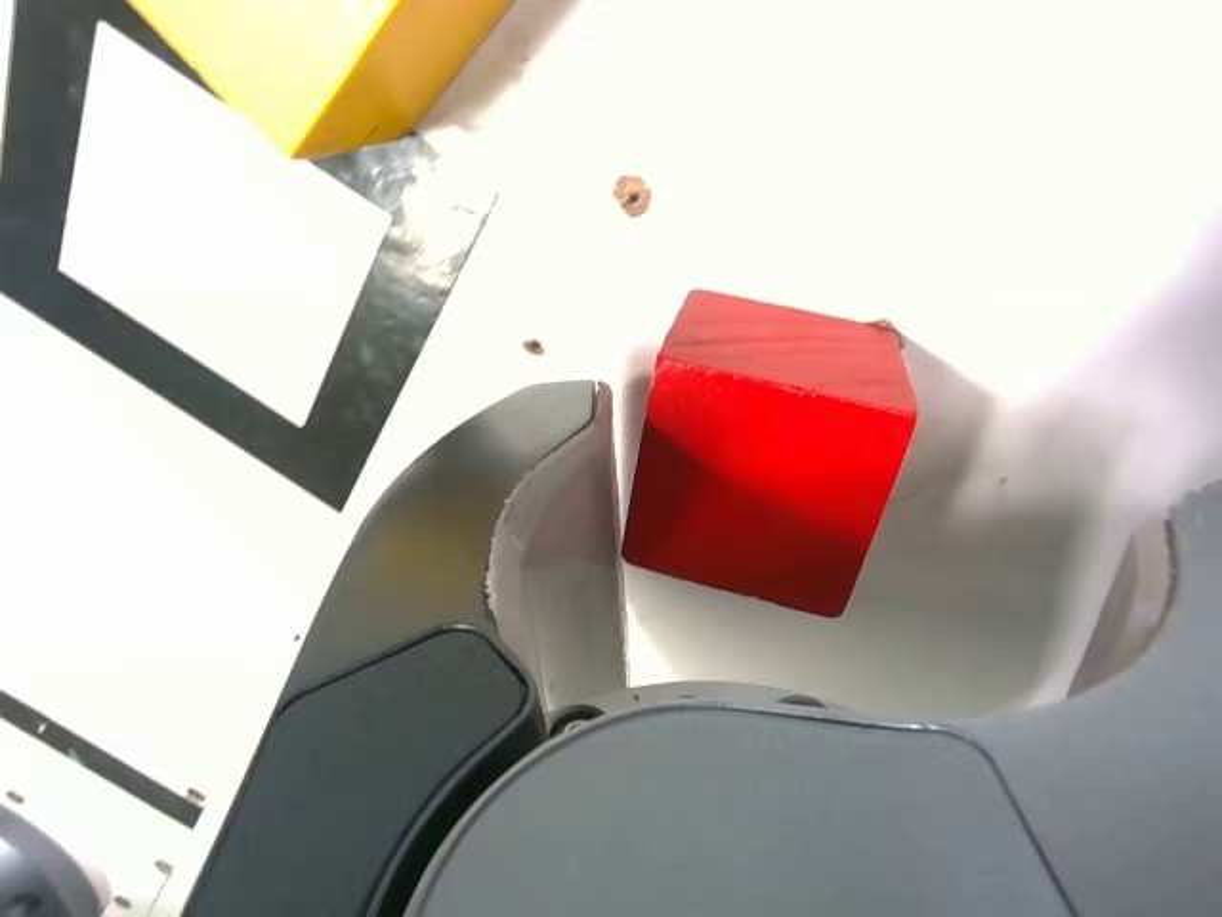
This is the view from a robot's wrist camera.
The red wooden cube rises 4.4 centimetres from the table.
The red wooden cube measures 3.8 centimetres across.
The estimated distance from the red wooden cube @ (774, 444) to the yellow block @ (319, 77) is 8.4 centimetres.
